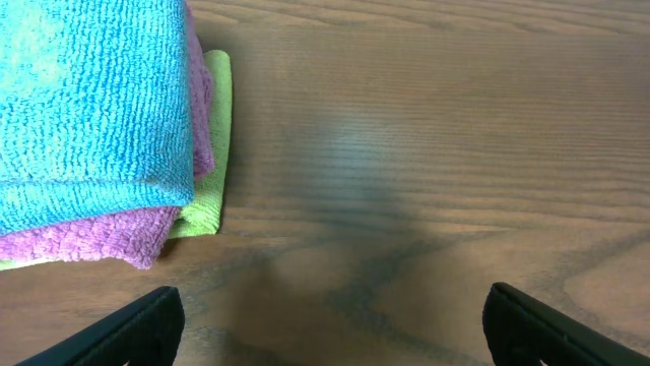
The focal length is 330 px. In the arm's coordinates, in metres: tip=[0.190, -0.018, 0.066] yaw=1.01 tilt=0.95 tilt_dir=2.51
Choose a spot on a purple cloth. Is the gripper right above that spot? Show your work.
Purple cloth: pixel (125, 235)
Spot straight below the gripper: (311, 326)
Error right in the image ≈ -0.082 m
Error up in the image ≈ 0.031 m
Image right, in the arm's axes = (cos(yaw), sin(yaw)) = (cos(1.01), sin(1.01)) = (0.532, 0.847)
Image up, in the arm's axes = (-sin(yaw), cos(yaw)) = (-0.847, 0.532)
Move = error right × image right + error up × image up = -0.082 × (0.532, 0.847) + 0.031 × (-0.847, 0.532) = (-0.070, -0.053) m
New position = tip + move = (0.190, -0.018) + (-0.070, -0.053) = (0.120, -0.071) m
Length of the move = √((-0.070)² + (-0.053)²) = 0.088 m
Lined up (within 0.02 m)? 0.088 ≥ 0.02, so no
